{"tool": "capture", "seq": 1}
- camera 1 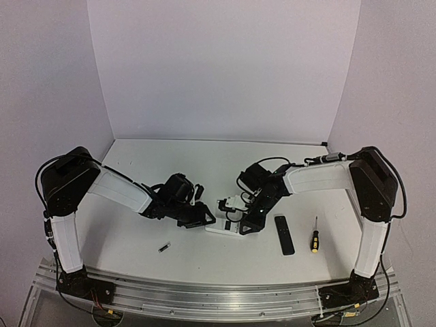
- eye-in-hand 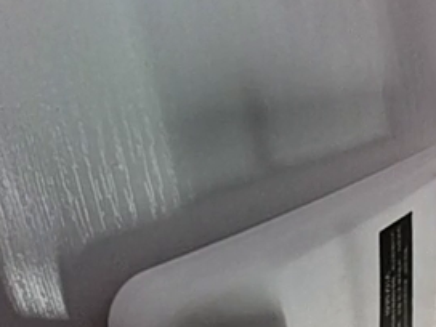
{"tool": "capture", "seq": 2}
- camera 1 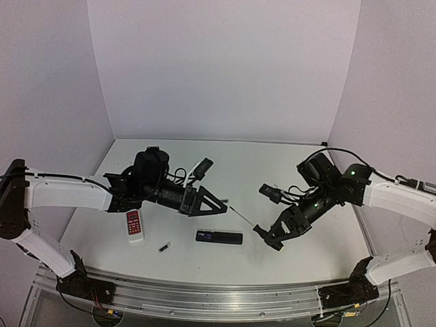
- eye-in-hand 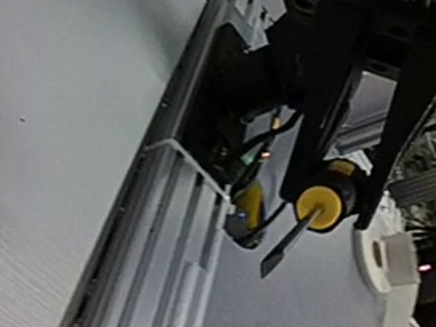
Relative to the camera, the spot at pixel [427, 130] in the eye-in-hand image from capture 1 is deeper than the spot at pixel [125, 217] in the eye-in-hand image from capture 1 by 6.9cm.
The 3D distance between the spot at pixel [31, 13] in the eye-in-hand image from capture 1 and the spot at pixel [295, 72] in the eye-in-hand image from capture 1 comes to 6.5cm.
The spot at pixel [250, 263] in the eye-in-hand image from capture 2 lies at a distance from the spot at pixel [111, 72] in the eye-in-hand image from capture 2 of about 22.1cm.
